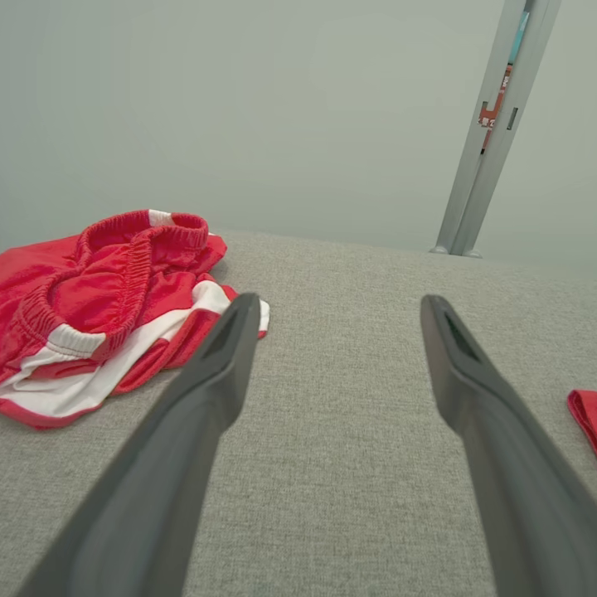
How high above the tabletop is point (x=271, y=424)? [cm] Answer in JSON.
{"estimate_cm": 0.0}
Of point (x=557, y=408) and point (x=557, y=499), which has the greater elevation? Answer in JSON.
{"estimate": "point (x=557, y=499)"}
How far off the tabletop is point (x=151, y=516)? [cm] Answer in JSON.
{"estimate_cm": 13.6}
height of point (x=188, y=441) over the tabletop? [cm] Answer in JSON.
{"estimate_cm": 13.6}
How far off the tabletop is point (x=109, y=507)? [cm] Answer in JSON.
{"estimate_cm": 13.8}
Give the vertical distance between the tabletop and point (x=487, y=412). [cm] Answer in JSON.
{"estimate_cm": 14.3}
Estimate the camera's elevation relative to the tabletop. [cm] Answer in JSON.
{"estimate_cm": 19.9}
